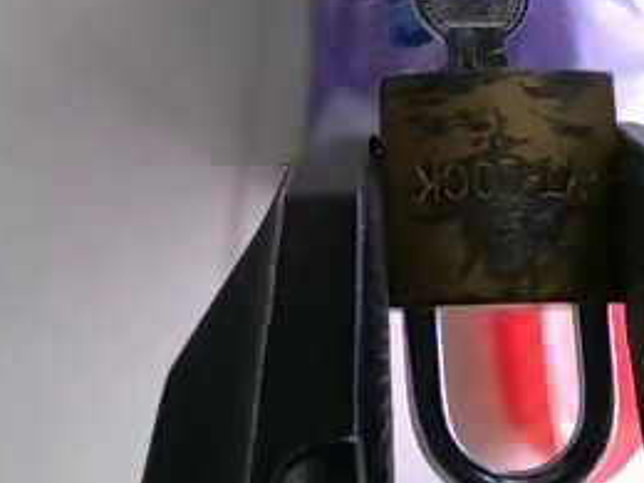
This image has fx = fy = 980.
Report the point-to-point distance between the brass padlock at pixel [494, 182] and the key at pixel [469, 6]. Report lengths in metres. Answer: 0.022 m
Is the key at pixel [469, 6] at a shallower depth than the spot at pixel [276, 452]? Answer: nope
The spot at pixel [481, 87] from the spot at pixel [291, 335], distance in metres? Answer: 0.039 m
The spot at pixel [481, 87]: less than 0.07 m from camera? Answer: nope
